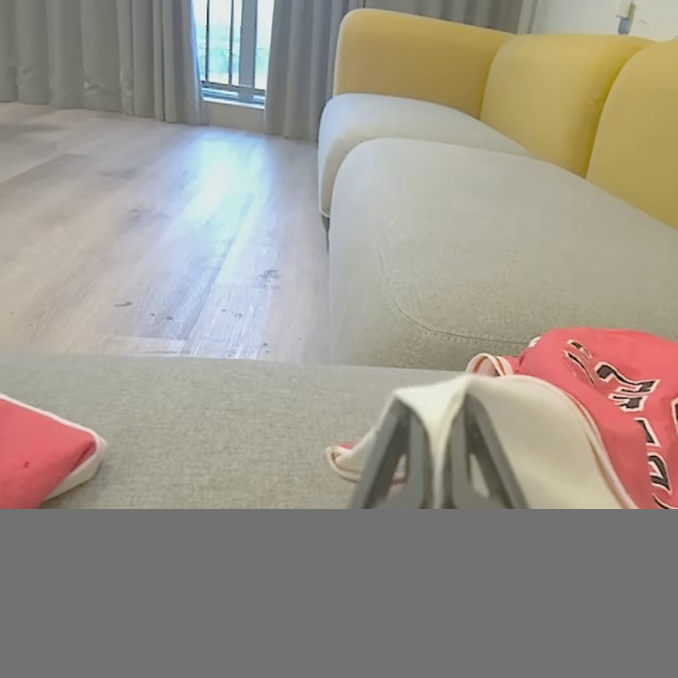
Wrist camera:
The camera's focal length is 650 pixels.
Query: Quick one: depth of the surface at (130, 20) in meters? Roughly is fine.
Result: 3.5 m
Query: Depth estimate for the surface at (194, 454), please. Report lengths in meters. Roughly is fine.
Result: 0.3 m
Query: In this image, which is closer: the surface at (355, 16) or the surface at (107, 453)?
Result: The surface at (107, 453)
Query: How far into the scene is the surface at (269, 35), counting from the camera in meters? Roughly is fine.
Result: 3.5 m
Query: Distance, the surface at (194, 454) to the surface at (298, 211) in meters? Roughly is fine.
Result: 2.0 m
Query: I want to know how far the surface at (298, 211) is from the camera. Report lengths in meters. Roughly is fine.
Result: 2.2 m
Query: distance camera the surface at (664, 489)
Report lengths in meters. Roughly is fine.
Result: 0.3 m
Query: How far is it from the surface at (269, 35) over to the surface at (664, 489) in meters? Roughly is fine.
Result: 3.5 m
